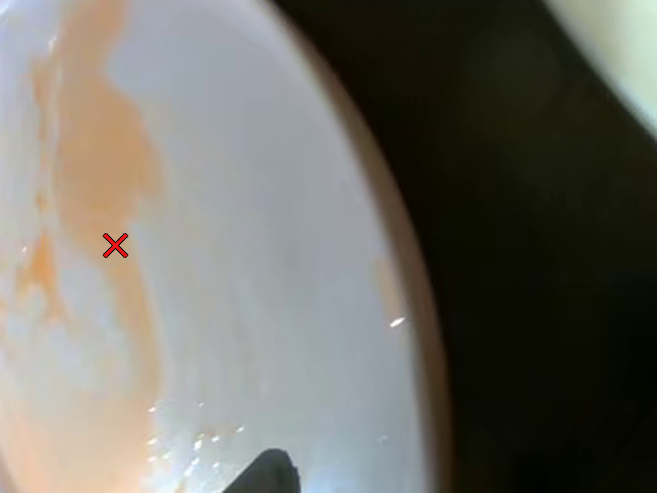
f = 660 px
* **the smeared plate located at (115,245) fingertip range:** 7.9 cm
